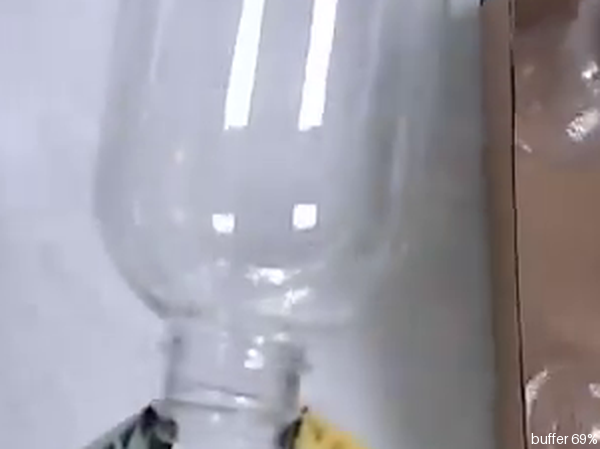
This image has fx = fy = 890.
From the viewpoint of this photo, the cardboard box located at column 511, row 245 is 243mm away.
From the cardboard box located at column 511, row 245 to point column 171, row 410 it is 141mm.
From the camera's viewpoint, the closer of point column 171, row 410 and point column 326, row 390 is point column 171, row 410.
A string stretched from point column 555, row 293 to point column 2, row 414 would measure 173mm.
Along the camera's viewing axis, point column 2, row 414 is 272mm out.
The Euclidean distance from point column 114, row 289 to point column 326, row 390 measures 73mm.
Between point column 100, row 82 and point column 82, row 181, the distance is 30mm.
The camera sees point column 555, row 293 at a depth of 272mm.
